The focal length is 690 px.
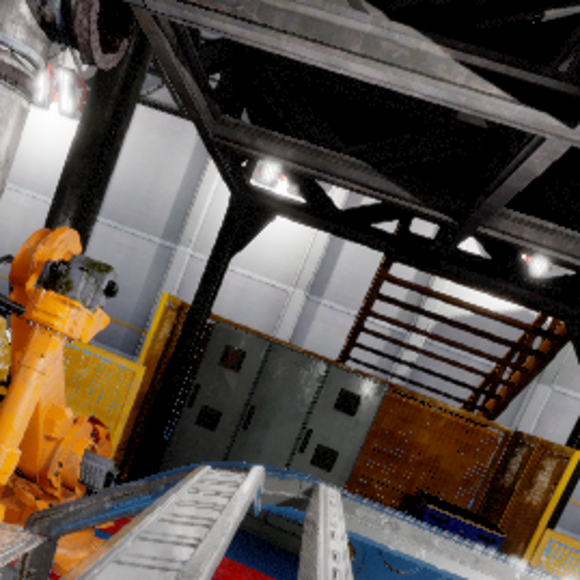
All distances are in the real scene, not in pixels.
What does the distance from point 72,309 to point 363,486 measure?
20.6ft

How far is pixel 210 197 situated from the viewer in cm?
2348

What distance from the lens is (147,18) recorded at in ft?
11.8

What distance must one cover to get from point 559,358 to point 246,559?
1767cm

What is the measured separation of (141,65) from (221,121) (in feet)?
10.6

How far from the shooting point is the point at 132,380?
676 centimetres

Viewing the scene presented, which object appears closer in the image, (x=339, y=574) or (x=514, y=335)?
(x=339, y=574)

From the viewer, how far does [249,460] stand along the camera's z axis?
25.8ft

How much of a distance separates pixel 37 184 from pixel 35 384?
22.8 metres

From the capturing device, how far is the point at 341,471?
7823 millimetres

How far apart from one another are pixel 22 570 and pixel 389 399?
6917 millimetres

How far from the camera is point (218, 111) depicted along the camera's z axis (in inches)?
210

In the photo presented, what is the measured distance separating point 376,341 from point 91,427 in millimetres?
19374

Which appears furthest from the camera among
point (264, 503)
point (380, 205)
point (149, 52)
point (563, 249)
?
point (149, 52)

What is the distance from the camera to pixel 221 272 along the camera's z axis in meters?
7.20

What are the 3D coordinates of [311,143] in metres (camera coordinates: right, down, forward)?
(0.11, -1.01, 5.41)

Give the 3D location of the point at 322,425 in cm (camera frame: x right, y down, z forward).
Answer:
(34, 158, 789)

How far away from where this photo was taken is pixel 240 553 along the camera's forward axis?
693 centimetres

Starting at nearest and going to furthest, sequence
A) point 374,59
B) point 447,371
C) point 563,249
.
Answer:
1. point 374,59
2. point 563,249
3. point 447,371

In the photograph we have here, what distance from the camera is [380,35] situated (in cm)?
336

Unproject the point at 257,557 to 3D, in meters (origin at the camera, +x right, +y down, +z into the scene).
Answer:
(-0.34, 2.86, 7.03)

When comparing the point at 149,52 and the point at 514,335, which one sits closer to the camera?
the point at 149,52

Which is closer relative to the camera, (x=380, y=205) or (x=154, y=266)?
(x=380, y=205)
